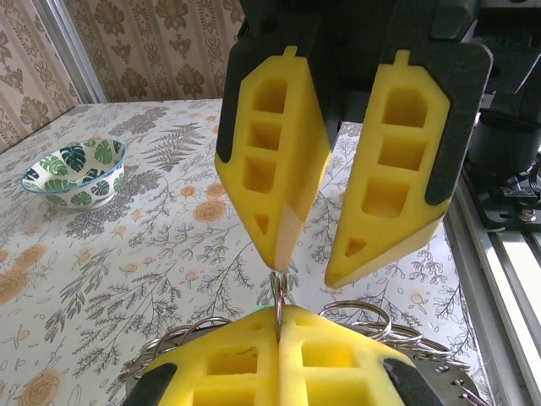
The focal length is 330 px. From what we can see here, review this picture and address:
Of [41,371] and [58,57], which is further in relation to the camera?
[58,57]

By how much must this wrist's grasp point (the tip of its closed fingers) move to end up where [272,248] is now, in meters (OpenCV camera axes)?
(-0.002, -0.021, 0.003)

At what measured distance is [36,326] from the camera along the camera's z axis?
0.289 meters

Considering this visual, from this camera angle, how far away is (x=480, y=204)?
1.098 ft

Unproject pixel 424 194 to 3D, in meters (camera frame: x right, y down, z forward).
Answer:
(0.038, -0.002, 0.082)

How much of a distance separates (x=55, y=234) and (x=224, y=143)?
38.0 centimetres

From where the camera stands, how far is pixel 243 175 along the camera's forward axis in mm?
100

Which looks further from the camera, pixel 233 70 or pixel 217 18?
pixel 217 18

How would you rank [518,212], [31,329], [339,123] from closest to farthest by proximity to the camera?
[339,123], [31,329], [518,212]

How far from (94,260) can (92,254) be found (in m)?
0.011

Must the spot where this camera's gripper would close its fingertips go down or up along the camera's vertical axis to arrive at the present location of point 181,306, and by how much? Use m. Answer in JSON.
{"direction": "down", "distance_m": 0.056}

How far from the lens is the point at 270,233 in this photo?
9.7 centimetres

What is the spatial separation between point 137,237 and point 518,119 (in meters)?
0.406

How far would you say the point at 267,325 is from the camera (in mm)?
80

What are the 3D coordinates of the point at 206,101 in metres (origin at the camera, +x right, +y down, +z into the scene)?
(-0.135, -0.206, 0.666)

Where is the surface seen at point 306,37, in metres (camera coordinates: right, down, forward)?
(0.010, -0.048, 0.096)

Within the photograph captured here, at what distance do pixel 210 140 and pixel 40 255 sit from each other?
0.918ft

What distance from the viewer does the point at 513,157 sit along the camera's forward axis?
1.105 feet

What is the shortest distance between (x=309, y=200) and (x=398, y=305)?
187 millimetres

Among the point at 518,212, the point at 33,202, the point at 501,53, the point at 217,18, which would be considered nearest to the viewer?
the point at 501,53

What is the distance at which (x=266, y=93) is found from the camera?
0.100 m

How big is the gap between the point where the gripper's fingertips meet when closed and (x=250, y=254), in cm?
23.6

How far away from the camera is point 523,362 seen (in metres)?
0.223

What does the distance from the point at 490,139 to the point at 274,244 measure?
340 mm

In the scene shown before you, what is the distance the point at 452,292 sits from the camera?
0.269 meters

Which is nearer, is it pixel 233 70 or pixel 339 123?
pixel 233 70

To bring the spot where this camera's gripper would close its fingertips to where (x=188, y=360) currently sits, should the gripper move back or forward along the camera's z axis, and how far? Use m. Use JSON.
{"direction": "back", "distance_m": 0.029}
